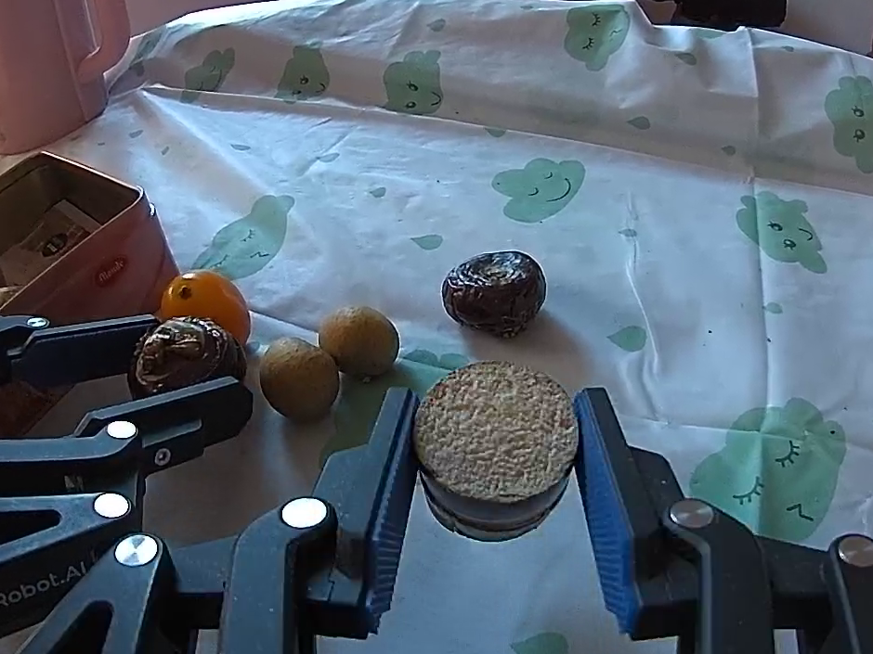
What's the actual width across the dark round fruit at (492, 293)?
Roughly 1.4 inches

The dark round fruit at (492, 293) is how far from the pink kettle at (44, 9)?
Roughly 18.0 inches

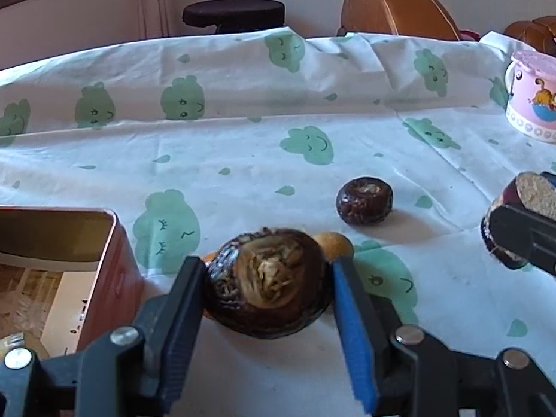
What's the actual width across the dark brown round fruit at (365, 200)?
Roughly 1.4 inches

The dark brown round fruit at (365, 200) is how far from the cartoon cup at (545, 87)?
Roughly 11.0 inches

